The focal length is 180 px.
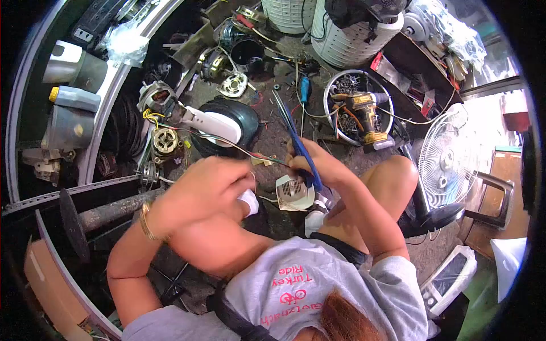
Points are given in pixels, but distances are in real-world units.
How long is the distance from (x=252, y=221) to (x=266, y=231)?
0.267ft

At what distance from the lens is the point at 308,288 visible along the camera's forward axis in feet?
0.683

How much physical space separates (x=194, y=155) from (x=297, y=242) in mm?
606

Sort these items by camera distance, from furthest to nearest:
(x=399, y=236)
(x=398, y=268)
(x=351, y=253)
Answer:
(x=351, y=253), (x=399, y=236), (x=398, y=268)

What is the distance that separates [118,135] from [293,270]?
764 millimetres

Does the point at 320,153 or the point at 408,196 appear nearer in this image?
the point at 320,153

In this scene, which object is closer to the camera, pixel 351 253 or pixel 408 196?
pixel 408 196

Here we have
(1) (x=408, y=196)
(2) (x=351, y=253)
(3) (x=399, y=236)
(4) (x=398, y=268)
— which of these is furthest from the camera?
(2) (x=351, y=253)

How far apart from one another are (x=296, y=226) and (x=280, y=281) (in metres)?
0.504

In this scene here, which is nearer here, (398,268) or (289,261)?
(398,268)

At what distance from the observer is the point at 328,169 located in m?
0.280

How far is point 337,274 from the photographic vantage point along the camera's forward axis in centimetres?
21.9

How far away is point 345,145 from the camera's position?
66.7cm

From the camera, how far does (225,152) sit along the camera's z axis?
669 millimetres

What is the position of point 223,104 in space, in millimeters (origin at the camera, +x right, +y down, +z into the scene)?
(-186, -286, 698)

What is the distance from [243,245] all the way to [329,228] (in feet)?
0.830

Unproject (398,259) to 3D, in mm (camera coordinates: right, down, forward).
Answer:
(219, 146, 203)

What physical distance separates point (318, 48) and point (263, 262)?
71.9 centimetres

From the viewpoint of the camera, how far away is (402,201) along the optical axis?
0.352 m

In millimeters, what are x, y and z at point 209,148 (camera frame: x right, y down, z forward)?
(-232, -91, 693)

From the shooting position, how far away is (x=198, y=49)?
1.902 ft

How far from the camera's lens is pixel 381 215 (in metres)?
0.278

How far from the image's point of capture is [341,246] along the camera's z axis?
0.423 m
